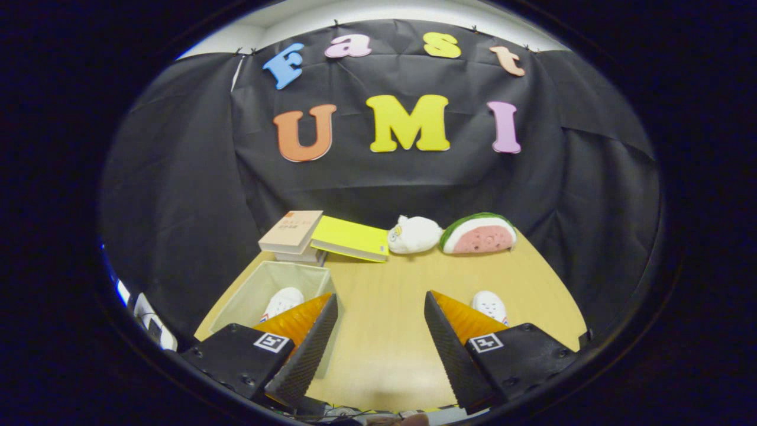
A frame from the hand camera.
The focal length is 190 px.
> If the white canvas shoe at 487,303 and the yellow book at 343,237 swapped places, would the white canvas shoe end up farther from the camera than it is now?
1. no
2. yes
2. yes
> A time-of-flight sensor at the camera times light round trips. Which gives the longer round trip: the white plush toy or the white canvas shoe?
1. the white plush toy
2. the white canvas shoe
1. the white plush toy
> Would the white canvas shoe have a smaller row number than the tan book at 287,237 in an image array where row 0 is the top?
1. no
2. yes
1. no
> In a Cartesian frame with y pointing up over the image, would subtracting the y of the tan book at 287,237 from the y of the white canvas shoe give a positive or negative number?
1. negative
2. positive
1. negative
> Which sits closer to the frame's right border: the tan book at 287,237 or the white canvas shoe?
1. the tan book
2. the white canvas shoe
2. the white canvas shoe
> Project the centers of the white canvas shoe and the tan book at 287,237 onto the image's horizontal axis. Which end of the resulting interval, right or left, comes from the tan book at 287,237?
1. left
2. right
1. left
